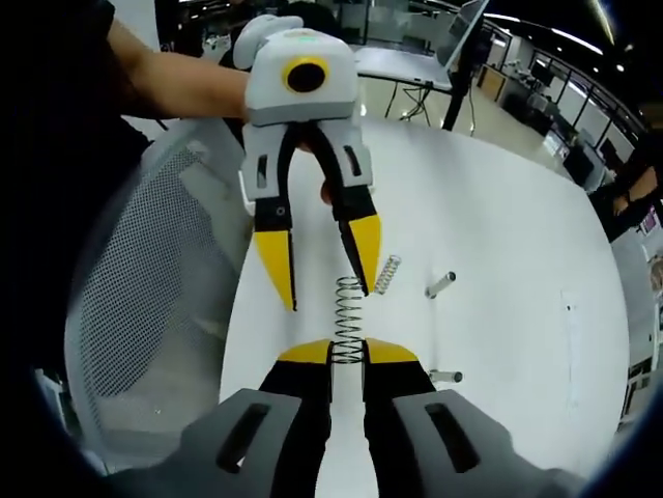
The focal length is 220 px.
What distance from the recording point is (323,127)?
143mm

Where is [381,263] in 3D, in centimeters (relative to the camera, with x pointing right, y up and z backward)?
(5.4, -2.3, -28.1)

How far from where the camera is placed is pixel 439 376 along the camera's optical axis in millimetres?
185

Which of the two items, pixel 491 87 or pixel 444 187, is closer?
pixel 444 187

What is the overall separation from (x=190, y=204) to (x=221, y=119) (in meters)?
0.13

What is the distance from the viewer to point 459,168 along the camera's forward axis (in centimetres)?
40.2

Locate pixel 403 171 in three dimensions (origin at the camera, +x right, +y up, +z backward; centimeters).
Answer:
(11.7, 13.6, -37.8)

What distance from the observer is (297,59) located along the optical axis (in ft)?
0.29

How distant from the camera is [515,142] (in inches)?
89.12

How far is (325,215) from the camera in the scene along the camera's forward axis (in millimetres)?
316

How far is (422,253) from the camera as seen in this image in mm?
290

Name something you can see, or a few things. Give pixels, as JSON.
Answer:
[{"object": "spring", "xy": [349, 316]}]

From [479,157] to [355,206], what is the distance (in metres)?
0.49

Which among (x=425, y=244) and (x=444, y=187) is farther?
(x=444, y=187)

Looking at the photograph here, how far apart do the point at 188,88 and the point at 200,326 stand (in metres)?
0.30

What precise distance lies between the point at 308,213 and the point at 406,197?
16.1 cm

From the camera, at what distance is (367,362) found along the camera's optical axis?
0.09 meters

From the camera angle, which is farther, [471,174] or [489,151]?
[489,151]
